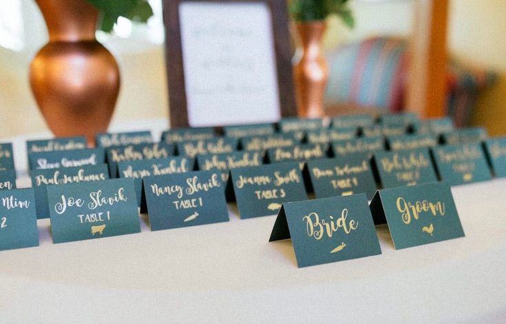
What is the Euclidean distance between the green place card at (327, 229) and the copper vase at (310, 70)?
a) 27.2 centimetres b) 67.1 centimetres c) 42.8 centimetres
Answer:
b
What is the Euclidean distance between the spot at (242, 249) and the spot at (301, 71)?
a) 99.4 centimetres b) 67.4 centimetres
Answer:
b
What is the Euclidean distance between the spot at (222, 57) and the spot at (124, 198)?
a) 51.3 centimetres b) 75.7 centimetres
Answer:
a
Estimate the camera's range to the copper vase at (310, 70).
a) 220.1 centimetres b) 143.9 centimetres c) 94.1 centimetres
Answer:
b
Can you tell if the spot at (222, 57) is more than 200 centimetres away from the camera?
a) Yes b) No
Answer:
b
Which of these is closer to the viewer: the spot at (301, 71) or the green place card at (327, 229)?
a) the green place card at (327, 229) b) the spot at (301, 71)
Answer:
a
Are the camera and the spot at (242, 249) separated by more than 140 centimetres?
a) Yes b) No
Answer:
b
